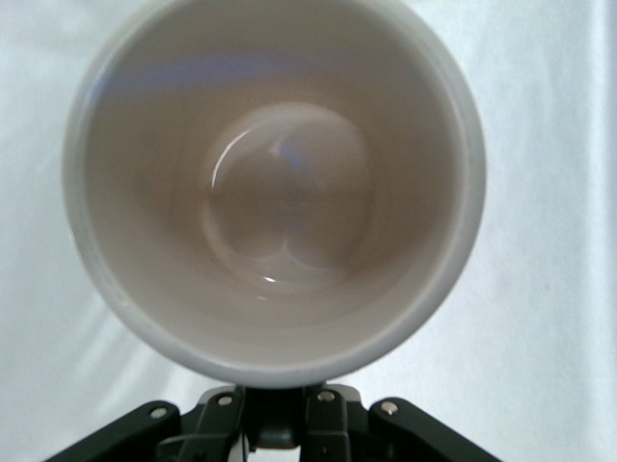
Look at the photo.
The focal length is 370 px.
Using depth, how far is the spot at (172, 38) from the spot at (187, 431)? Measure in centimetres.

approximately 12.2 centimetres

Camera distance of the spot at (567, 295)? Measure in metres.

approximately 0.246 metres

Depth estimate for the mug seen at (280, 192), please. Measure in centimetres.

approximately 16.8 centimetres

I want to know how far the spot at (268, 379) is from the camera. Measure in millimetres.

approximately 89 millimetres

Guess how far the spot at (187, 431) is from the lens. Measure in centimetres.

approximately 10.9 centimetres

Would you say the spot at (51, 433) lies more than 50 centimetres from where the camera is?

no

